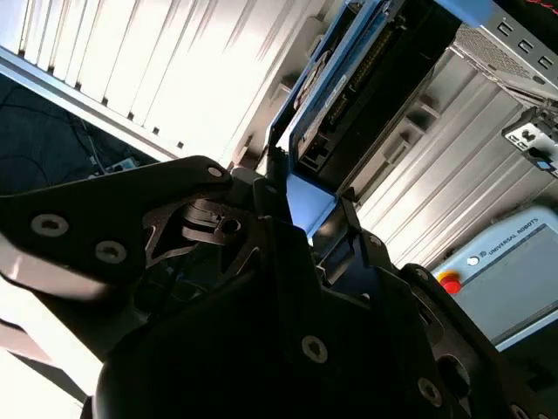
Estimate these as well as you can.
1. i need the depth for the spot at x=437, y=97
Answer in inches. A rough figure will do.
Approximately 17 in
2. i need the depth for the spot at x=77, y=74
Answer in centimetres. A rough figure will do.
Approximately 47 cm
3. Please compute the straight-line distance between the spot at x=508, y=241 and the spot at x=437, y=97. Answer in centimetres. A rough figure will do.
Approximately 24 cm
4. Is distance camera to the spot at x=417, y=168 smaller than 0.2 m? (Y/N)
N
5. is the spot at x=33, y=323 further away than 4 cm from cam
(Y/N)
Y
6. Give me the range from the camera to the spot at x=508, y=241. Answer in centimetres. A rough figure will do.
Approximately 50 cm
